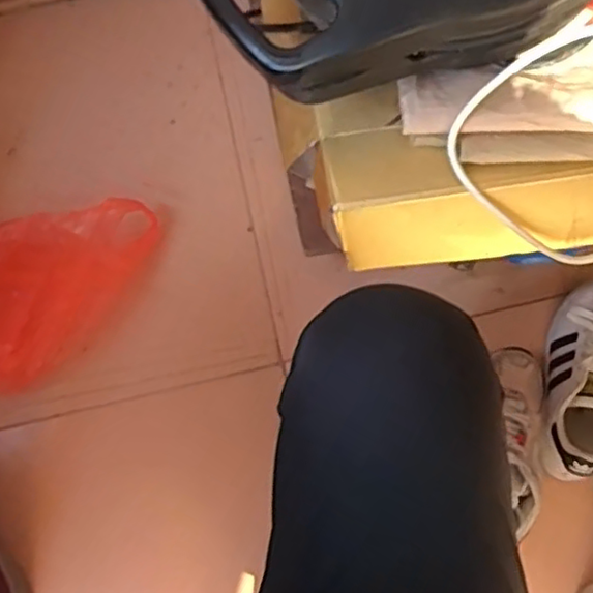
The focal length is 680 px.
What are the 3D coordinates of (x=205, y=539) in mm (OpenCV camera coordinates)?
(-111, 300, 861)

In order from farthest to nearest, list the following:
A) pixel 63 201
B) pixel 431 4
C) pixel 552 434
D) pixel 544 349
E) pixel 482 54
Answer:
pixel 63 201 → pixel 544 349 → pixel 552 434 → pixel 482 54 → pixel 431 4

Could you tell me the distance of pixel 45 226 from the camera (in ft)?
2.927

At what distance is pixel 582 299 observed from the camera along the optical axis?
0.824 meters

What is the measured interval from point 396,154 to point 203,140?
41.2cm

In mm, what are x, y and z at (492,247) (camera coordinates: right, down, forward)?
(188, -47, 637)

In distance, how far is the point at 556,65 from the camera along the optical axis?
0.608 m

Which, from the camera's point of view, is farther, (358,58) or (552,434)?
(552,434)

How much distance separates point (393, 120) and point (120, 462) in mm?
550

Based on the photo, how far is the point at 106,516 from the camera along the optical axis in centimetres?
87.4

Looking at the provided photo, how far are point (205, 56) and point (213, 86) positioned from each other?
0.047 meters

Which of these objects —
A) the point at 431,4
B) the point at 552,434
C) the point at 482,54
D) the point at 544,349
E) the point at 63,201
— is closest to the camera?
the point at 431,4

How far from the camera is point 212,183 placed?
0.950 m

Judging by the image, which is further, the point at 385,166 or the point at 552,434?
the point at 552,434

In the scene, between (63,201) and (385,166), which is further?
(63,201)

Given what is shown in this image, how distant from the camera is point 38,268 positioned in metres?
0.888

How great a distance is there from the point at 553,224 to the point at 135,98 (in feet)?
2.075

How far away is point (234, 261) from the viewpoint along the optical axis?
91.6 centimetres

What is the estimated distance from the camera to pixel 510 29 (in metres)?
0.540

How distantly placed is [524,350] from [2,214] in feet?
2.345

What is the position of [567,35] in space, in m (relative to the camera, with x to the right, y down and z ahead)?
(0.250, -0.241, 0.599)

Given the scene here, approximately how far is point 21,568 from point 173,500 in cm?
19.0

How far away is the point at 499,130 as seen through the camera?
1.951 feet
